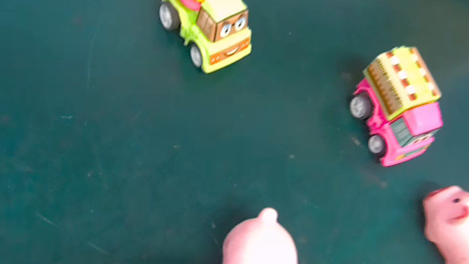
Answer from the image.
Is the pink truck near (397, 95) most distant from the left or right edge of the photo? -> left
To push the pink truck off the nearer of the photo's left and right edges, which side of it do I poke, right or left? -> left
